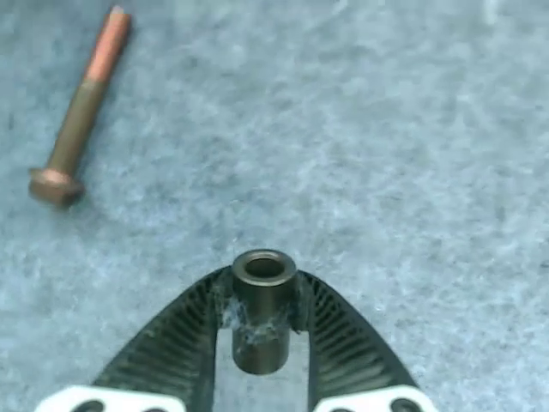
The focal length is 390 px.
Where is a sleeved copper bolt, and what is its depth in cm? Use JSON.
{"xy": [54, 184], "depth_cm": 14.6}
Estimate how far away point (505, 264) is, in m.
0.152
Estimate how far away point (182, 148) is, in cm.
15.5
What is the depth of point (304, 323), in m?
0.110
